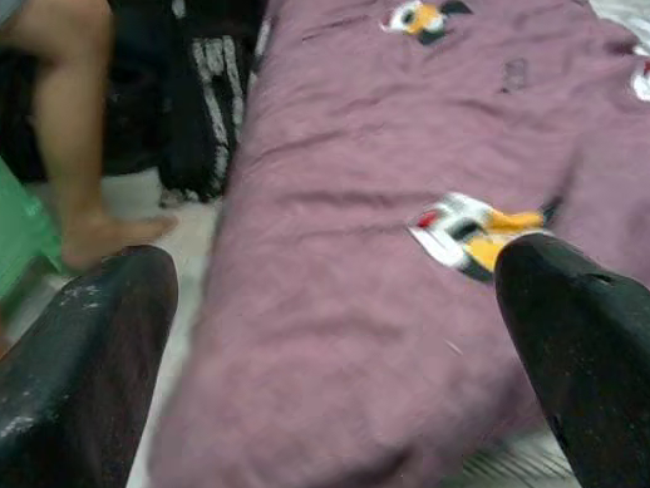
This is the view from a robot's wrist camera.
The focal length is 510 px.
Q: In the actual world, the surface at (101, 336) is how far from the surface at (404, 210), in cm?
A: 32.7 cm.
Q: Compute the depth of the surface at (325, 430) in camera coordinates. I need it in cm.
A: 23.6 cm.
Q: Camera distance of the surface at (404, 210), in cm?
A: 37.8 cm.
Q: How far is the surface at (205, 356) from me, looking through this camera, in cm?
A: 31.7 cm.
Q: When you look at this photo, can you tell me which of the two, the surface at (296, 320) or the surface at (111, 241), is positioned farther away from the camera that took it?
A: The surface at (111, 241).
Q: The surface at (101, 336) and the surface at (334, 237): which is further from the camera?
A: The surface at (334, 237).
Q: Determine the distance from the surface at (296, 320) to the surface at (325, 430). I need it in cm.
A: 8.3 cm.
